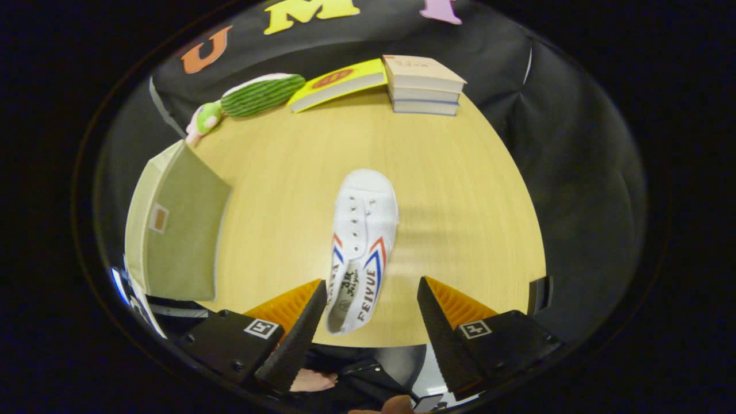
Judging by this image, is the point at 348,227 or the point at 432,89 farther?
the point at 432,89

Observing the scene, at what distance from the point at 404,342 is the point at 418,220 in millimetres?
208

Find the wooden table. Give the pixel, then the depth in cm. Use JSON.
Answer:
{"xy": [448, 190], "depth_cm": 29.9}

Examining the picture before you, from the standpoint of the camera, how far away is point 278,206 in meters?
0.286

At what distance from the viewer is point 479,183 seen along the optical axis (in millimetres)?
307

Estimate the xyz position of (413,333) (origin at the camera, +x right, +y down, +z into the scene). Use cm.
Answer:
(5.3, 19.0, 18.9)

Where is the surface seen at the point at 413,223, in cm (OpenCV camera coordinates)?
(6.0, 2.5, 26.9)

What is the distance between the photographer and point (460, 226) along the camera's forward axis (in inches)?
10.46

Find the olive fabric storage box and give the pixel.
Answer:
[178, 230]

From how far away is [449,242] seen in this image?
253 mm

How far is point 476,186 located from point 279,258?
1.198ft

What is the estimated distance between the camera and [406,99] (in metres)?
0.358

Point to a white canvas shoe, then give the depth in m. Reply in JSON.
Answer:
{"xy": [361, 241], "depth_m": 0.218}

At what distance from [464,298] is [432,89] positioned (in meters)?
0.445

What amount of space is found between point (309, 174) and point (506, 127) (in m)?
0.960

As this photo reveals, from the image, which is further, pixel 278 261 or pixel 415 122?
pixel 415 122

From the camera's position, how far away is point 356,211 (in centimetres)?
23.2

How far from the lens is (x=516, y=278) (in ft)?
0.706

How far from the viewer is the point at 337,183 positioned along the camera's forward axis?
1.009 ft

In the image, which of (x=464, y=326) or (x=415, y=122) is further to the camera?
(x=415, y=122)

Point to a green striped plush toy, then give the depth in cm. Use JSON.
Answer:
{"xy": [253, 98], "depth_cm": 34.5}

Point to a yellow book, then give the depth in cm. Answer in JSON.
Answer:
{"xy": [339, 83], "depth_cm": 33.9}
